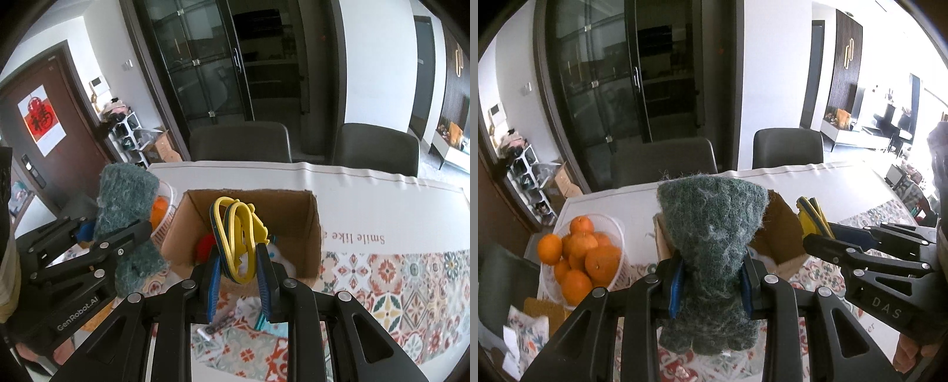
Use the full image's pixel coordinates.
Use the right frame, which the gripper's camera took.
Looking through the camera, the fuzzy dark green glove at x=711, y=235 is about 0.084 m away.
The box at x=783, y=232 appears at a camera distance of 0.329 m.
In this image, the depth of the point at x=703, y=212 is roughly 0.086 m.
The depth at the point at x=796, y=309 is 0.055 m.
From the camera, the point at x=753, y=115 is more distant than the point at x=664, y=197 by 1.205 m.
The fuzzy dark green glove at x=711, y=235 and the box at x=783, y=232 sit about 0.287 m from each other.
Along the camera's viewing axis, the point at x=743, y=110 is 1.257 m out.
